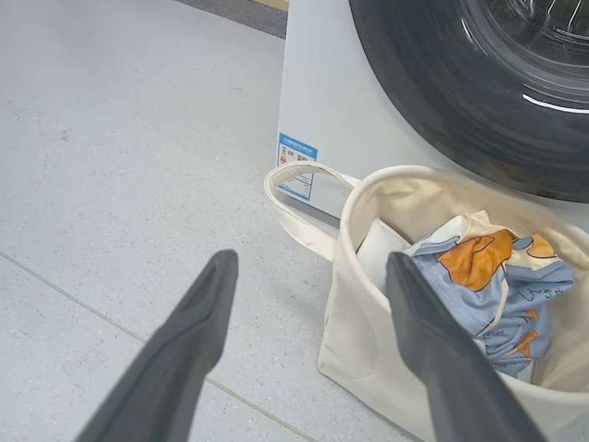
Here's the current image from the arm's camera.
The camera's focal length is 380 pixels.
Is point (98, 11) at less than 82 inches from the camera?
yes

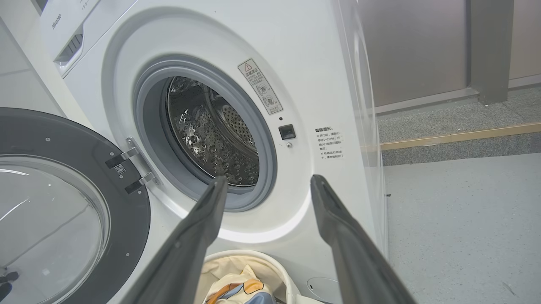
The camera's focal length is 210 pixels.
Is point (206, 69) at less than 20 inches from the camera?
yes

